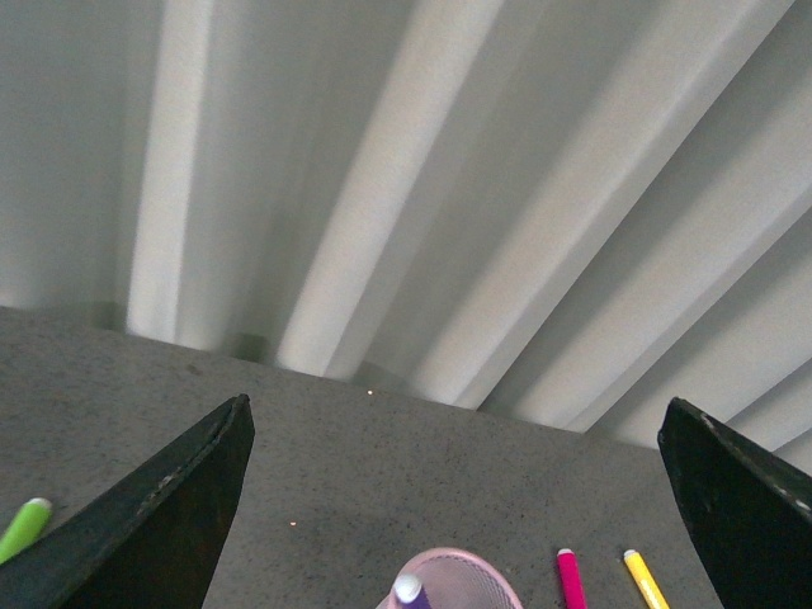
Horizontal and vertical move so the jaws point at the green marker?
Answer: Left: 24.0 centimeters, down: 19.6 centimeters.
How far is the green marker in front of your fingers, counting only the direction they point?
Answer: 12.9 centimeters.
